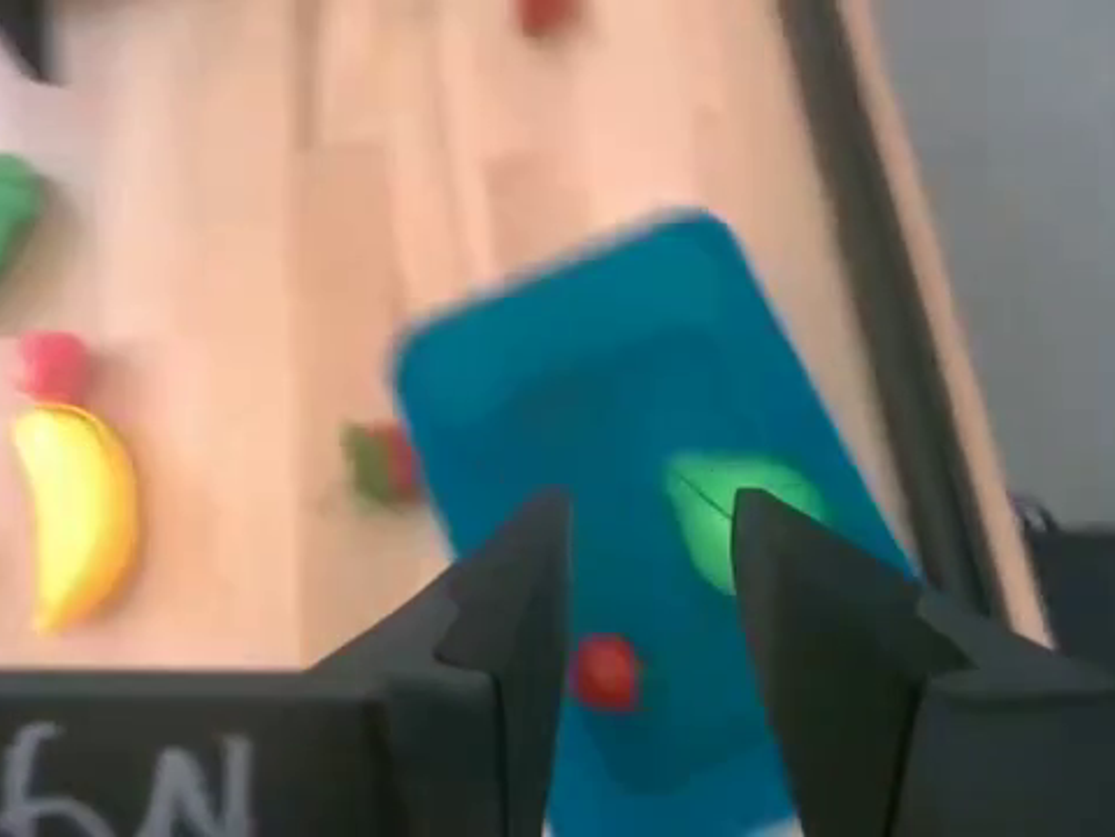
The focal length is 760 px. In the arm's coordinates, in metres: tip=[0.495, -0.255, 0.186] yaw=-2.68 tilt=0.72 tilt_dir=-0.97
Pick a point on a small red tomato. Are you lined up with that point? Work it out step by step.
Small red tomato: at (607, 663)
Spot straight below the gripper: (664, 634)
Error right in the image ≈ -0.022 m
Error up in the image ≈ -0.010 m
Image right, in the arm's axes = (cos(yaw), sin(yaw)) = (cos(-2.68), sin(-2.68)) = (-0.895, -0.445)
Image up, in the arm's axes = (-sin(yaw), cos(yaw)) = (0.445, -0.895)
Move = error right × image right + error up × image up = -0.022 × (-0.895, -0.445) + (-0.010) × (0.445, -0.895) = (0.015, 0.019) m
New position = tip + move = (0.495, -0.255) + (0.015, 0.019) = (0.510, -0.236) m
Length of the move = √(0.015² + 0.019²) = 0.024 m
Lined up (within 0.02 m)? 0.024 ≥ 0.02, so no
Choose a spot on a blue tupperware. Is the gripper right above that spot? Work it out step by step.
Blue tupperware: at (616, 368)
Spot straight below the gripper: (664, 634)
Error right in the image ≈ -0.016 m
Error up in the image ≈ 0.104 m
Image right, in the arm's axes = (cos(yaw), sin(yaw)) = (cos(-2.68), sin(-2.68)) = (-0.895, -0.445)
Image up, in the arm's axes = (-sin(yaw), cos(yaw)) = (0.445, -0.895)
Move = error right × image right + error up × image up = -0.016 × (-0.895, -0.445) + 0.104 × (0.445, -0.895) = (0.061, -0.086) m
New position = tip + move = (0.495, -0.255) + (0.061, -0.086) = (0.556, -0.341) m
Length of the move = √(0.061² + (-0.086)²) = 0.105 m
Lined up (within 0.02 m)? 0.105 ≥ 0.02, so no
